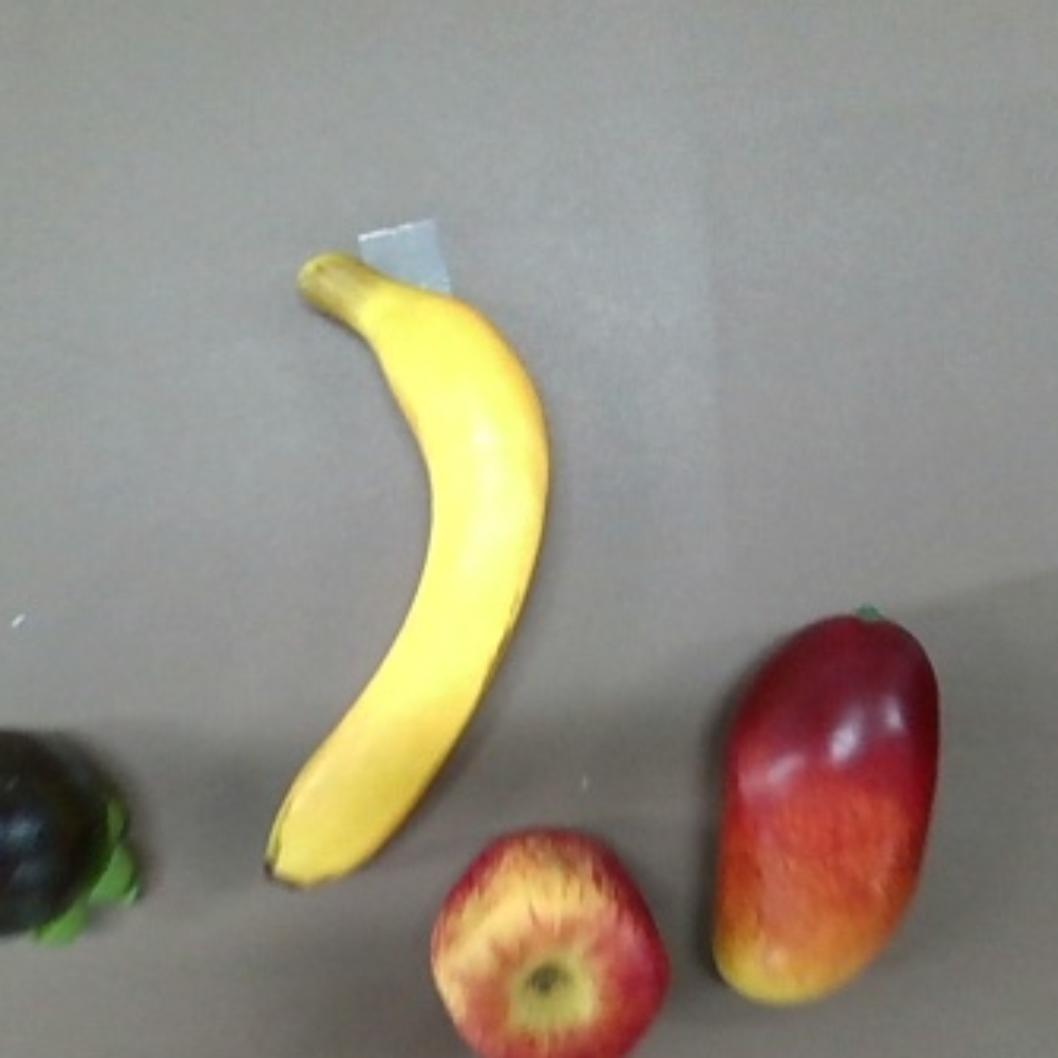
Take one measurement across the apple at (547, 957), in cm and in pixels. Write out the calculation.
Actual span ≈ 6.4 cm
Edge pixels: (446, 1008), (647, 908)
Span in pixels = √((647 - 446)² + (1008 - 908)²) = 225 px
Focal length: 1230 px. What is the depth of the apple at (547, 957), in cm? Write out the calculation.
Distance = focal length × actual span / span in pixels = 1230 × 6.4 / 225 = 35.0 cm
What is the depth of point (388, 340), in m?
0.356
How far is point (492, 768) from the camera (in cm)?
39.7
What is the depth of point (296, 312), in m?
0.372
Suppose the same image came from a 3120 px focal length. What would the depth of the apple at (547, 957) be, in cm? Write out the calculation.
Distance = focal length × actual span / span in pixels = 3120 × 6.4 / 225 = 88.7 cm
